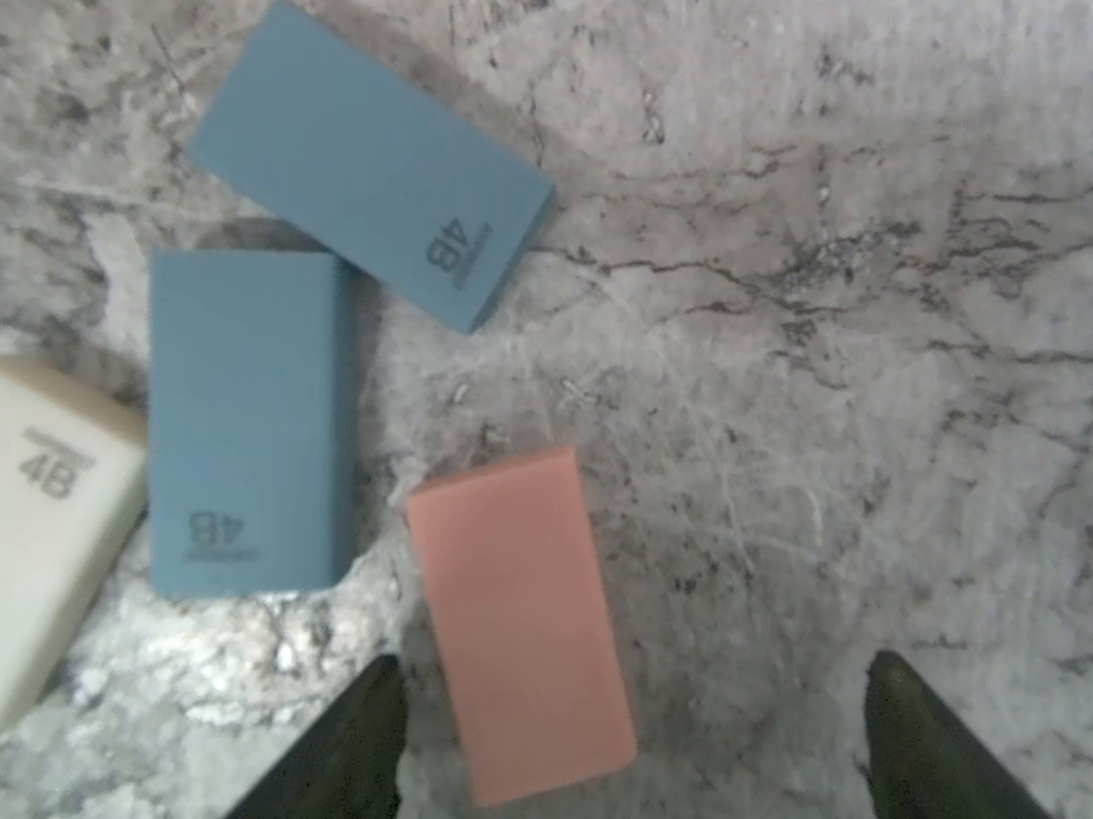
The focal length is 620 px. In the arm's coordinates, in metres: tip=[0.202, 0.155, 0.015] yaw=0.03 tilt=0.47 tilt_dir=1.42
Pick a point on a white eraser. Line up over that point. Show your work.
White eraser: at (18, 507)
Spot straight below the gripper: (640, 673)
Gap right in the picture: about -0.086 m
Gap up in the picture: about 0.029 m
Picture right, in the arm's axes = (cos(yaw), sin(yaw)) = (cos(0.03), sin(0.03)) = (1.000, 0.030)
Picture up, in the arm's axes = (-sin(yaw), cos(yaw)) = (-0.030, 1.000)
Move = gap right * picture right + gap up * picture up = -0.086 * (1.000, 0.030) + 0.029 * (-0.030, 1.000) = (-0.087, 0.026) m
Goal = tip + move = (0.202, 0.155) + (-0.087, 0.026) = (0.115, 0.181) m
Length of the move = sqrt((-0.087)^2 + 0.026^2) = 0.091 m
Already lined up (within 0.02 m)? 0.091 >= 0.02, so no
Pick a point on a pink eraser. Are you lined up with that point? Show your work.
Pink eraser: at (500, 522)
Spot straight below the gripper: (640, 673)
Gap right in the picture: about -0.021 m
Gap up in the picture: about 0.027 m
Picture right, in the arm's axes = (cos(yaw), sin(yaw)) = (cos(0.03), sin(0.03)) = (1.000, 0.030)
Picture up, in the arm's axes = (-sin(yaw), cos(yaw)) = (-0.030, 1.000)
Move = gap right * picture right + gap up * picture up = -0.021 * (1.000, 0.030) + 0.027 * (-0.030, 1.000) = (-0.022, 0.026) m
Goal = tip + move = (0.202, 0.155) + (-0.022, 0.026) = (0.180, 0.181) m
Length of the move = sqrt((-0.022)^2 + 0.026^2) = 0.034 m
Lined up (within 0.02 m)? 0.034 >= 0.02, so no
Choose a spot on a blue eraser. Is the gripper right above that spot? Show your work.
Blue eraser: at (321, 136)
Spot straight below the gripper: (640, 673)
Gap right in the picture: about -0.047 m
Gap up in the picture: about 0.077 m
Picture right, in the arm's axes = (cos(yaw), sin(yaw)) = (cos(0.03), sin(0.03)) = (1.000, 0.030)
Picture up, in the arm's axes = (-sin(yaw), cos(yaw)) = (-0.030, 1.000)
Move = gap right * picture right + gap up * picture up = -0.047 * (1.000, 0.030) + 0.077 * (-0.030, 1.000) = (-0.049, 0.076) m
Goal = tip + move = (0.202, 0.155) + (-0.049, 0.076) = (0.153, 0.231) m
Length of the move = sqrt((-0.049)^2 + 0.076^2) = 0.090 m
Lined up (within 0.02 m)? 0.090 >= 0.02, so no
